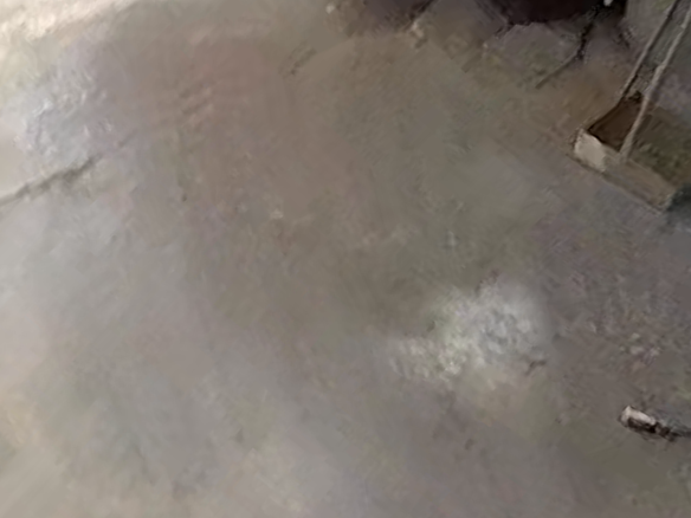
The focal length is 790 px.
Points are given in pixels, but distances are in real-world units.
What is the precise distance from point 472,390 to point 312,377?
0.260 m

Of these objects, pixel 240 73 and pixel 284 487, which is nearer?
pixel 284 487

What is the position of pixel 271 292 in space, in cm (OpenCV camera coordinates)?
(-13.4, 6.1, 142.8)

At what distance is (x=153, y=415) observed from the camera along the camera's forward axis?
1249 mm

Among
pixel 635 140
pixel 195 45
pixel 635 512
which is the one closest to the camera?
pixel 635 512

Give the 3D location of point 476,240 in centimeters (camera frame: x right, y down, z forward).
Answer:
(25.5, -3.6, 154.9)

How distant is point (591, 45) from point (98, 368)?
4.254 feet

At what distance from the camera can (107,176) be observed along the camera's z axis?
63.02 inches

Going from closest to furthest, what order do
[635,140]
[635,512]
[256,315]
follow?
[635,512] < [256,315] < [635,140]

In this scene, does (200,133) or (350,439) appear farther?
(200,133)

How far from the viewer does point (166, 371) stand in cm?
128.8

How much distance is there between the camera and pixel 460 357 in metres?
1.334

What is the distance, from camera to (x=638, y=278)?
4.802ft

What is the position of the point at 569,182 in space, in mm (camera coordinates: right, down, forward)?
(456, -156, 1617)

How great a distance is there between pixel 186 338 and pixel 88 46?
105.1 cm

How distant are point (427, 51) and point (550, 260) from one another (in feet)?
2.232

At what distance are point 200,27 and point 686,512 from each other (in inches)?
61.72

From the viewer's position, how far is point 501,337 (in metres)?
1.356

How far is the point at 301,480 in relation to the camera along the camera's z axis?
1156 millimetres

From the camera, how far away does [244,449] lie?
121.7 cm

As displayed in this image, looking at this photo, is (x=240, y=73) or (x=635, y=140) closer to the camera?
(x=635, y=140)

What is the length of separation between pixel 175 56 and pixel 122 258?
2.534 ft

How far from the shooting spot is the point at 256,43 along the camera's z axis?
203.3 cm
